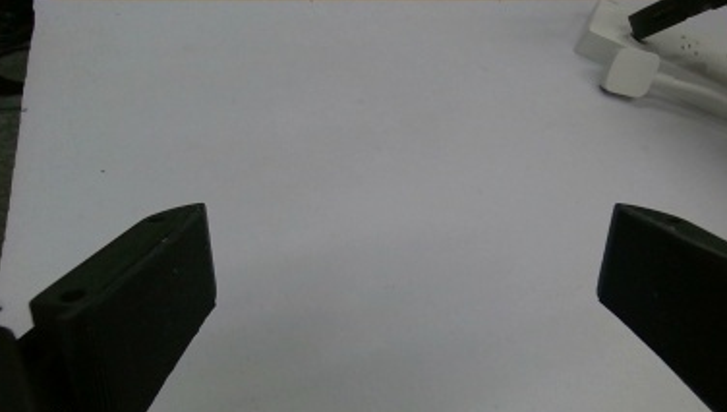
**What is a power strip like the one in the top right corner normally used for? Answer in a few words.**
Powering several electrical devices

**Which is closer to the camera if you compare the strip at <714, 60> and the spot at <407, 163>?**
The spot at <407, 163>.

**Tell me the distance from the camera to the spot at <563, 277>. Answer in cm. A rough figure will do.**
About 24 cm.

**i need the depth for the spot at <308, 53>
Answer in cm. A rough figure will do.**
About 33 cm.

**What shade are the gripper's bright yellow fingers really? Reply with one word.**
Black

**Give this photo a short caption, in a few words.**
Open gripper over a white surface

